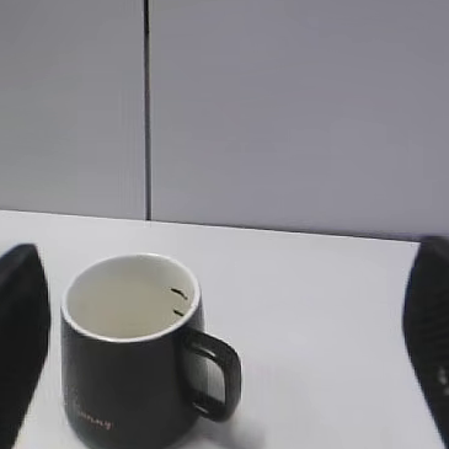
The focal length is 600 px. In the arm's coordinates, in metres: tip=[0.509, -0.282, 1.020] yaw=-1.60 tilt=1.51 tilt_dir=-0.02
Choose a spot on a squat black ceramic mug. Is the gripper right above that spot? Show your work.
Squat black ceramic mug: at (138, 352)
Where the gripper would land: below the image
Error right in the image ≈ -0.054 m
Error up in the image ≈ 0.139 m
Image right, in the arm's axes = (cos(yaw), sin(yaw)) = (cos(-1.60), sin(-1.60)) = (-0.029, -1.000)
Image up, in the arm's axes = (-sin(yaw), cos(yaw)) = (1.000, -0.029)
Move = error right × image right + error up × image up = -0.054 × (-0.029, -1.000) + 0.139 × (1.000, -0.029) = (0.141, 0.050) m
Goal = tip + move = (0.509, -0.282) + (0.141, 0.050) = (0.650, -0.232) m
Length of the move = √(0.141² + 0.050²) = 0.150 m
Lined up (within 0.02 m)? 0.150 ≥ 0.02, so no
